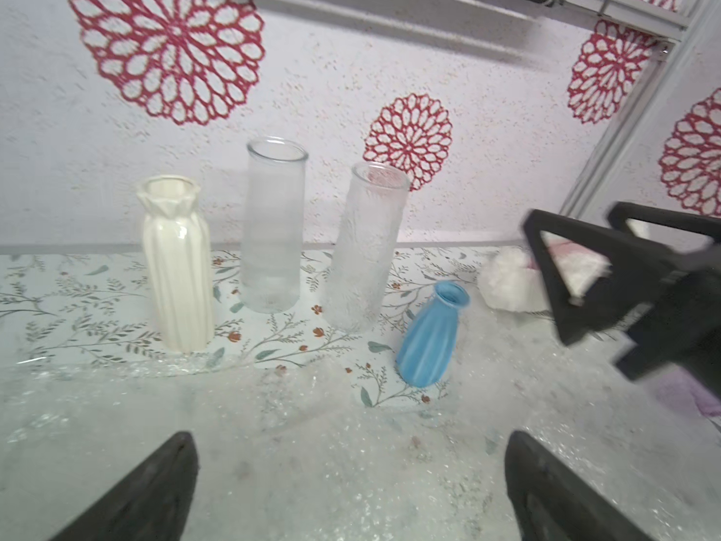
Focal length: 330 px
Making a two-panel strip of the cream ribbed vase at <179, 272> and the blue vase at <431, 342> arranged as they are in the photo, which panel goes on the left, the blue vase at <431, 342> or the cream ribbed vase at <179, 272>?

the cream ribbed vase

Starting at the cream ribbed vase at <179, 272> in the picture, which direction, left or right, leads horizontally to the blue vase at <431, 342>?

right

